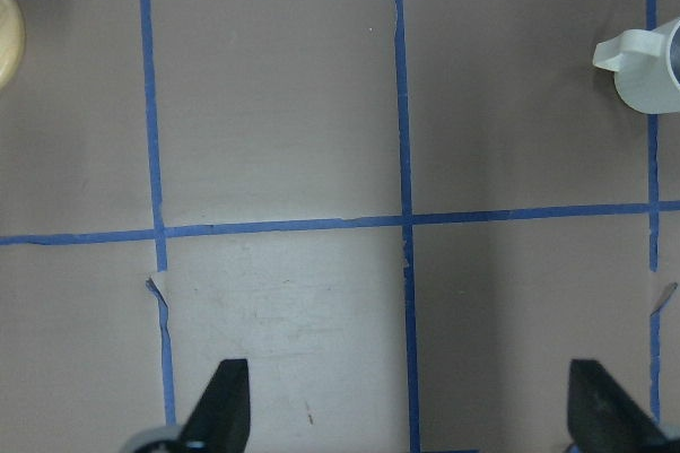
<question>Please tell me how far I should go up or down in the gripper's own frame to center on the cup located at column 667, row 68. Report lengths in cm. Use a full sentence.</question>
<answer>On the wrist cam picture, the cup located at column 667, row 68 is away from where the fingers aim, vertically, by 11.9 cm up.</answer>
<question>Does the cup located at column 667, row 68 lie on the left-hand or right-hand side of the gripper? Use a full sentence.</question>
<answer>In this image, the cup located at column 667, row 68 sits on the gripper's right.</answer>
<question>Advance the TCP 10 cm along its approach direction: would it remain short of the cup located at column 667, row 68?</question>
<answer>yes</answer>
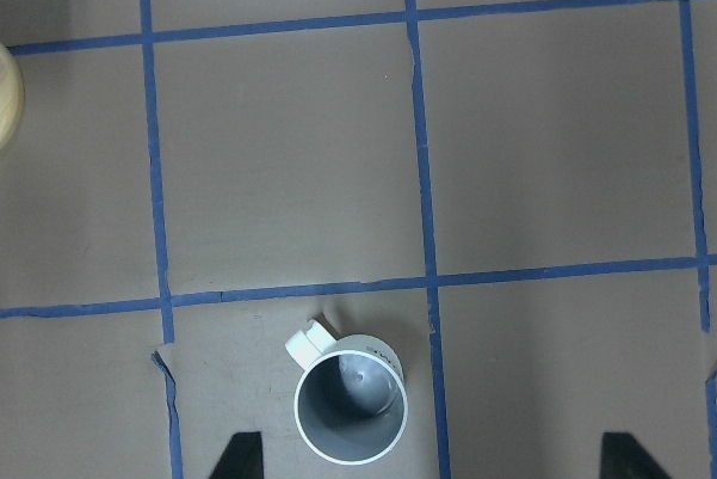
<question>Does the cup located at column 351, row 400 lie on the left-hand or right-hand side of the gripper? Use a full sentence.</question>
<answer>In this image, the cup located at column 351, row 400 sits on the gripper's left.</answer>
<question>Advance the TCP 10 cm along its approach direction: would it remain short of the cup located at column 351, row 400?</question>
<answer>yes</answer>
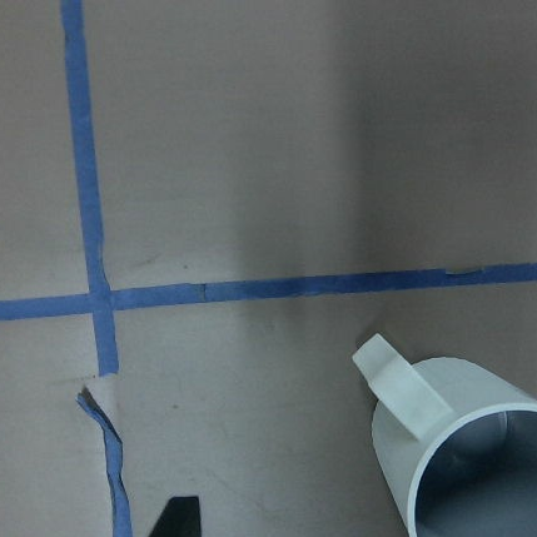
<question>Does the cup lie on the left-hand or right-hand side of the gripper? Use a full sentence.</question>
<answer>In this image, the cup sits on the gripper's right.</answer>
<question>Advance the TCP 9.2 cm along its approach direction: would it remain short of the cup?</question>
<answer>yes</answer>
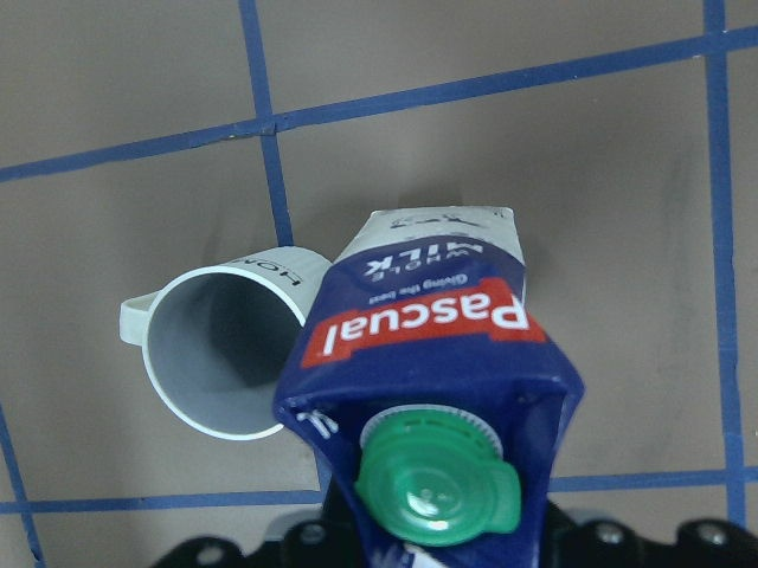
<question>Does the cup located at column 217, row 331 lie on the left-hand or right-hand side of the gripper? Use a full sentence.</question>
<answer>In this image, the cup located at column 217, row 331 sits on the gripper's left.</answer>
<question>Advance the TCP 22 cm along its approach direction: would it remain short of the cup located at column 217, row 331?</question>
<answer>no</answer>
